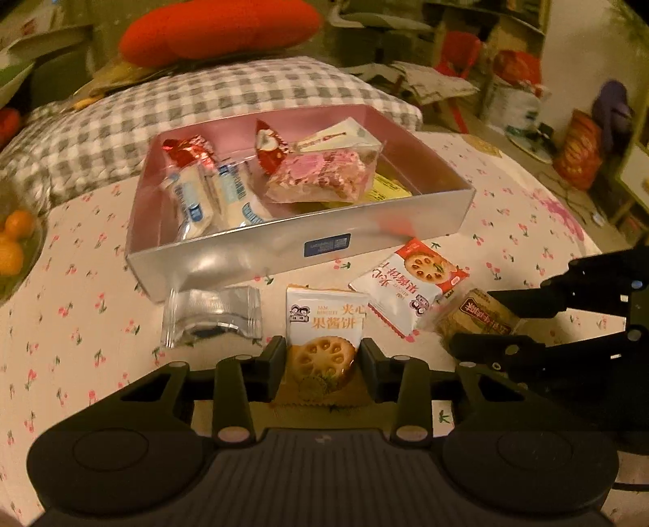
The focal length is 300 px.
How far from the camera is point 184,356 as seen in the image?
0.165 meters

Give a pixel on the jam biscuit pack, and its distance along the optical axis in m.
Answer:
(324, 336), 0.151 m

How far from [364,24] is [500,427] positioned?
1.824 meters

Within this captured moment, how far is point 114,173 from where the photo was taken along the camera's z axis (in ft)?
0.919

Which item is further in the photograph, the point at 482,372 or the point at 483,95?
the point at 483,95

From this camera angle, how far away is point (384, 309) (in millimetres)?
186

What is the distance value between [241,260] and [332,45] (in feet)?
6.837

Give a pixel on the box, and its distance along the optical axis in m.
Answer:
(259, 259), 0.189 m

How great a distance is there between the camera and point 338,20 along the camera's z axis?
1244 mm

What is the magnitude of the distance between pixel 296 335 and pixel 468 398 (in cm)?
9.9

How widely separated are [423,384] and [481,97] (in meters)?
1.910

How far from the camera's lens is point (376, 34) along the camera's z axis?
4.601 ft

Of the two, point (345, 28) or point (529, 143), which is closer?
point (529, 143)

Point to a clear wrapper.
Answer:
[213,312]

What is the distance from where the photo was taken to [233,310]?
175mm

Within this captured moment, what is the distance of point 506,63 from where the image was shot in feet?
3.439

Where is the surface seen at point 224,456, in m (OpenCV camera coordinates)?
(-0.020, 0.037, 0.051)

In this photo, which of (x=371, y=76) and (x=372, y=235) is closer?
(x=372, y=235)

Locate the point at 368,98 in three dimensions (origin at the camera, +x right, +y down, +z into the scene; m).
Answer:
(0.063, -0.240, 0.356)

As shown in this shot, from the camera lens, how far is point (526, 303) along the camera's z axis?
0.152m
